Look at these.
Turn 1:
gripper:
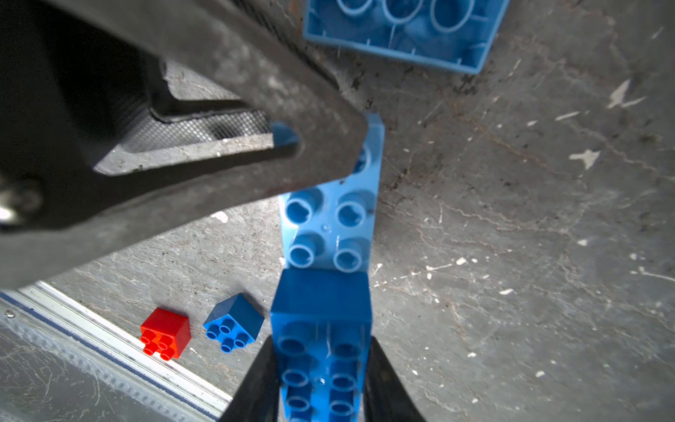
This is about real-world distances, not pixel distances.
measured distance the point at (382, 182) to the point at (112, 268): 9.1 inches
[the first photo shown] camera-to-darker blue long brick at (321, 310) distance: 3.0 inches
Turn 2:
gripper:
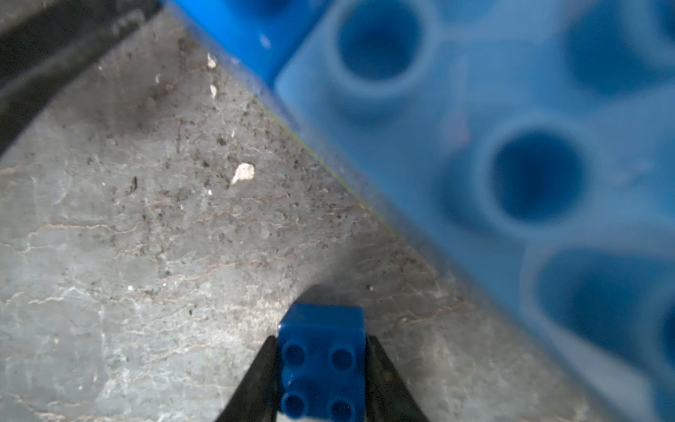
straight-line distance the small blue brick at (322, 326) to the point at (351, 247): 1.2 inches
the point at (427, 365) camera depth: 3.9 inches
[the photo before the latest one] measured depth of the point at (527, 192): 4.8 inches
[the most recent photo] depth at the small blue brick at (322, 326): 3.3 inches
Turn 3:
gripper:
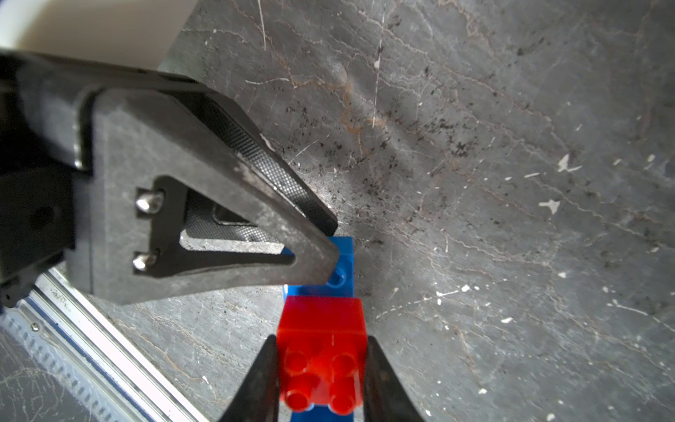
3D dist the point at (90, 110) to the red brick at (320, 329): 3.6 inches
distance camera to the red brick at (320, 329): 3.4 inches
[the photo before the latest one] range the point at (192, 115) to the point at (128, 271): 3.1 inches
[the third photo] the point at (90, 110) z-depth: 2.4 inches
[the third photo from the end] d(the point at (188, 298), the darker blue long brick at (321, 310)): 6.9 inches
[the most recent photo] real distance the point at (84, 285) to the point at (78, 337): 11.5 inches
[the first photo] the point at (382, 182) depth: 5.1 inches
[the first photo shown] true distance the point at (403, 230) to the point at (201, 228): 5.3 inches
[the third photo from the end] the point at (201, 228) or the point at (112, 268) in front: The point at (201, 228)
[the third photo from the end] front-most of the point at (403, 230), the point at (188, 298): The point at (403, 230)
